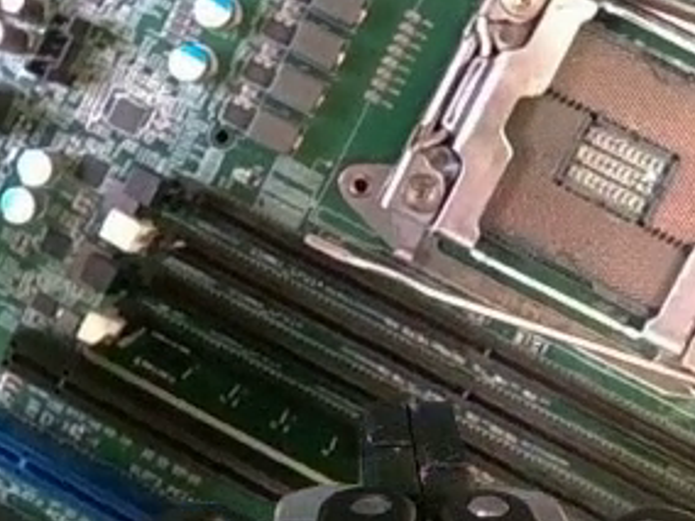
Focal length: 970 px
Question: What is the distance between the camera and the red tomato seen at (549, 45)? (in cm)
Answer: not in view

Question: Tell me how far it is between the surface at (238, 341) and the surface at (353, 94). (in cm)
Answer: 6 cm

